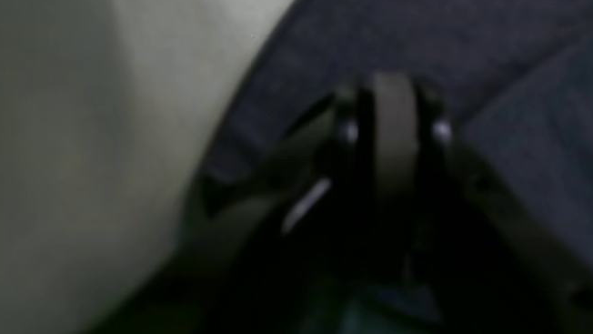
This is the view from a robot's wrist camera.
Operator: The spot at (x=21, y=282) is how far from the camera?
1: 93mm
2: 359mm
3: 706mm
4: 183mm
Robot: 4
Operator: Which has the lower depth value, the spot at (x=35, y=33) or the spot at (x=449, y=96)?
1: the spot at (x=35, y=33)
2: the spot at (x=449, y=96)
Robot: 1
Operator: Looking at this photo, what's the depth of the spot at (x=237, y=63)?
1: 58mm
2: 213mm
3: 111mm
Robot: 2
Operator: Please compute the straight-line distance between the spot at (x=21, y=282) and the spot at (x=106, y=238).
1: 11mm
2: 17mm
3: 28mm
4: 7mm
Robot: 3
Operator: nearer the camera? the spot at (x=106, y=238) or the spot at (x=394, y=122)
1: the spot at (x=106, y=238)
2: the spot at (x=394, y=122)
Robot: 2
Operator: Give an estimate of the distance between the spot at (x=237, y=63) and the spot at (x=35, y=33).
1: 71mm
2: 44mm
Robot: 1
